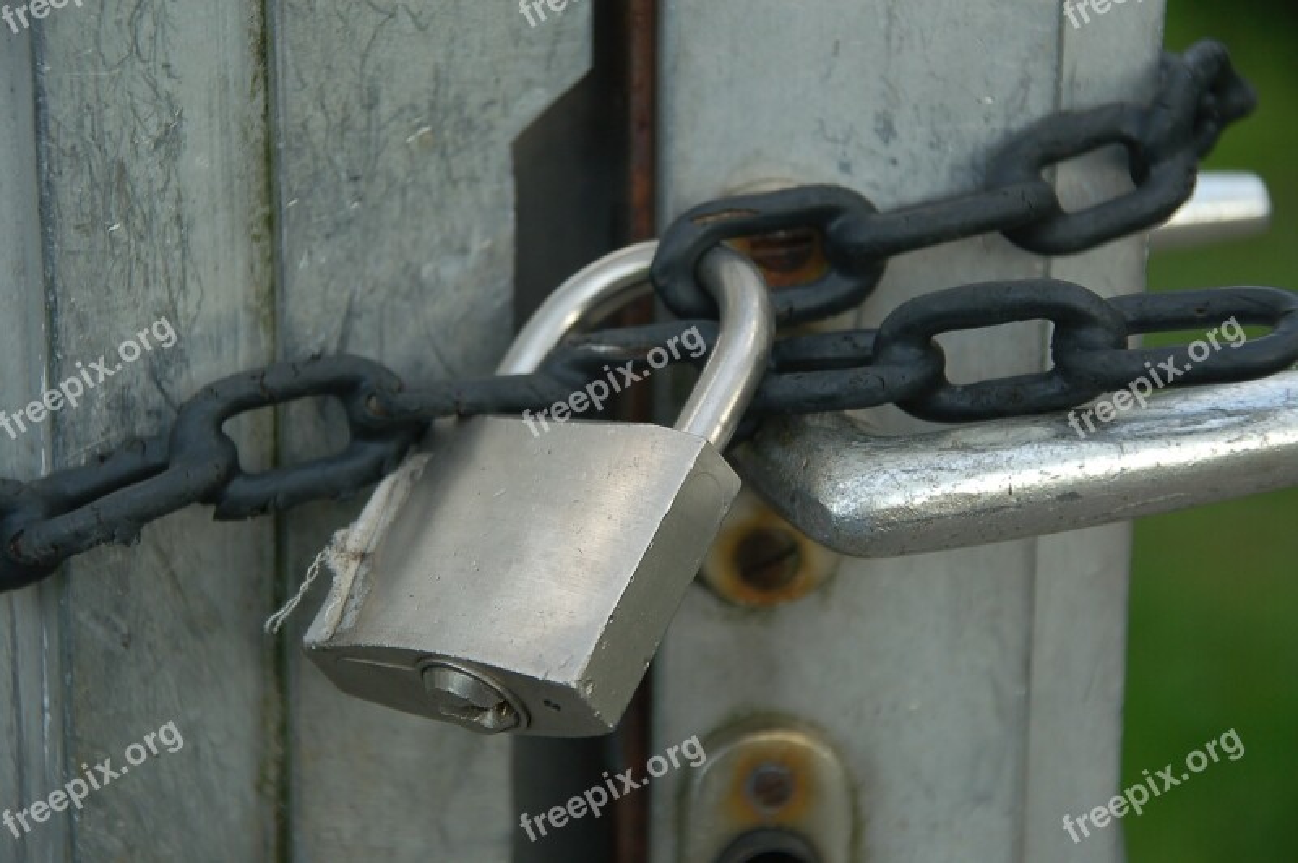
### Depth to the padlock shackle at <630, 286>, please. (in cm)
38.4 cm

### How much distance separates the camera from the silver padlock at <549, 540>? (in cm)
36.0 cm

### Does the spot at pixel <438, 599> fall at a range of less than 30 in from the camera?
yes

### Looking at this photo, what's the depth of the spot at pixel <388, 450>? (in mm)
377 mm

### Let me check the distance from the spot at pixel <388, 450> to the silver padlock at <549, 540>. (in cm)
3.2 cm

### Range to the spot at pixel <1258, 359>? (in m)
0.359 m

